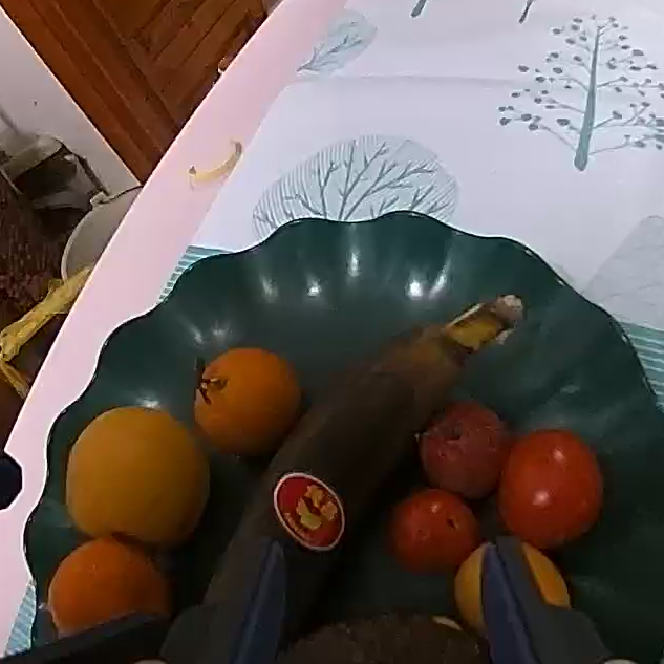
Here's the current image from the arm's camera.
Q: Of the right or left border of the picture, which does the lychee sit away from?
A: Left
Q: Pushing the lychee in a straight line until it touches the brown banana: which way does the lychee travel in the camera's view, right or left?
A: Left
